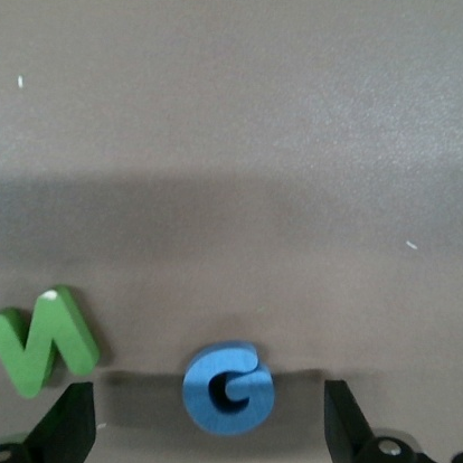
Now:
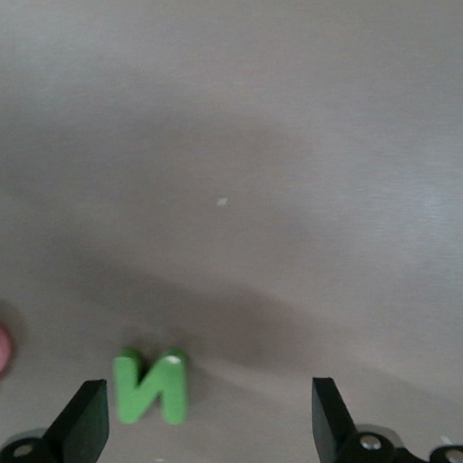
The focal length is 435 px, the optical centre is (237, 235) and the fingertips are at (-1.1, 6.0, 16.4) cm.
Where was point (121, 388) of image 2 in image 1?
[5, 356]
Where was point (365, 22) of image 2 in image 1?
out of view
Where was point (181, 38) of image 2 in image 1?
out of view
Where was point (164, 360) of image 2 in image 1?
[41, 299]
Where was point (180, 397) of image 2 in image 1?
[79, 337]
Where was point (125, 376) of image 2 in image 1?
[5, 340]
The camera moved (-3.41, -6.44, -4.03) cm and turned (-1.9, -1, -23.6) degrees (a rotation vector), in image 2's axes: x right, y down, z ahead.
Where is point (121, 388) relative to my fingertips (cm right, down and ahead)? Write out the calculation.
Match in image 1: (5, 356)
Lens distortion: small
With the camera's turn undone = (5, 356) rotated by (1.9, 1, 23.6) degrees = (-10, 240)
Parallax in y = 240 - 388 = -148 px
Pixels from centre = 240 - 235 = 5 px
Depth = (focal length * move down - pixels from centre * move ahead) / parallax = (435 * (-6.44) - 5 * (-4.03)) / (-148) = (-2801.4 - (-20.15)) / (-148) = -2781.25 / (-148) = 18.8 cm
Right of the camera = (x - centre x) * depth / focal length = (121 - 237) * 18.8 / 435 = -5.0 cm
Down from the camera = (y - centre y) * depth / focal length = (388 - 235) * 18.8 / 435 = 6.6 cm
From the fingertips = (right, down, depth) - fingertips = (-5.0, 6.6, 18.8) - (-1.1, 6.0, 16.4) = (-3.9, 0.6, 2.4) cm
Is that point where the fingertips would close? no
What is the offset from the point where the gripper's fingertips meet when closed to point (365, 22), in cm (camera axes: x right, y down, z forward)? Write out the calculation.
Match in image 1: out of view, so can't triangulate
Estimated depth ~ 16.7 cm
Right of the camera = (x - centre x) * depth / focal length = (365 - 237) * 16.7 / 435 = 4.9 cm
Down from the camera = (y - centre y) * depth / focal length = (22 - 235) * 16.7 / 435 = -8.2 cm
From the fingertips = (right, down, depth) - fingertips = (4.9, -8.2, 16.7) - (-1.1, 6.0, 16.4) = (6.0, -14.2, 0.3) cm
Is that point where the fingertips would close? no
